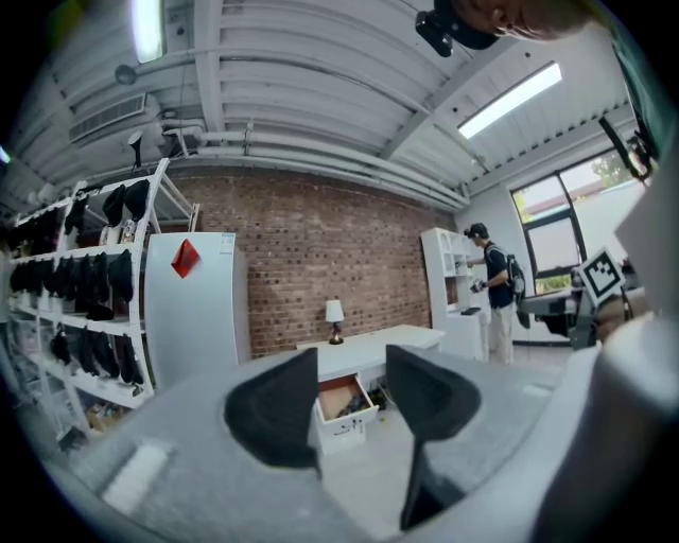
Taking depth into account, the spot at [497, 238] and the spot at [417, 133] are 2.13 meters apart.
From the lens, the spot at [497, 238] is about 2.08 meters away.
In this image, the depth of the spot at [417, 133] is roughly 1.28 meters.
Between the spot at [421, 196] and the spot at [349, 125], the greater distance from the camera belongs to the spot at [421, 196].
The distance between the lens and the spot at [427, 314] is 2.01 meters.
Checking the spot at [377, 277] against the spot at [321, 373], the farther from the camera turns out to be the spot at [377, 277].
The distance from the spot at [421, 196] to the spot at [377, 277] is 1.49 meters.
